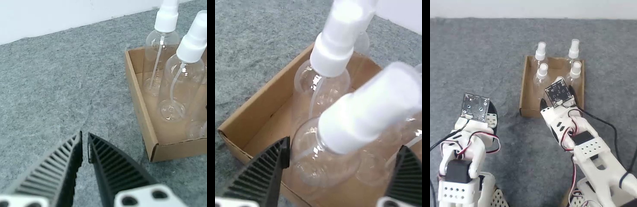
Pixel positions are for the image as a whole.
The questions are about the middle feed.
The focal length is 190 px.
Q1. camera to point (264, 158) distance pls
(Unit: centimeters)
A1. 10.5cm

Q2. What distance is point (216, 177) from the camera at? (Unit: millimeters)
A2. 180mm

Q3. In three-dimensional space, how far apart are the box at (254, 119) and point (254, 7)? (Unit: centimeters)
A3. 25.1cm

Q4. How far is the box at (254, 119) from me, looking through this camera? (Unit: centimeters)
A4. 18.6cm

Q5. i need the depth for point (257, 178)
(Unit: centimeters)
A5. 9.3cm

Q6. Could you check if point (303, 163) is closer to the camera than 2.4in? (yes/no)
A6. no

